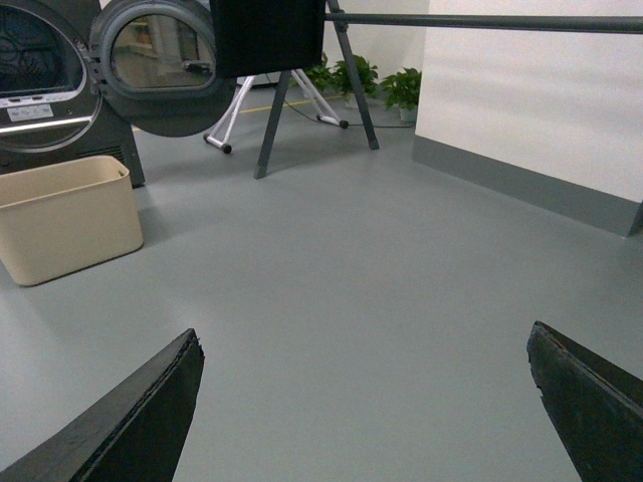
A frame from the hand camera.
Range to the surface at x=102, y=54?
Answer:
130.6 centimeters
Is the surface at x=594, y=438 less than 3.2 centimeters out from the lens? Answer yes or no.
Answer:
no
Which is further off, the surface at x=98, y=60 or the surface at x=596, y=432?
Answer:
the surface at x=98, y=60
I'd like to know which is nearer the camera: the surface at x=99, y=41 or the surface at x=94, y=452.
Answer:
the surface at x=94, y=452
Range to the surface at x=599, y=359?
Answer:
8.2 centimeters
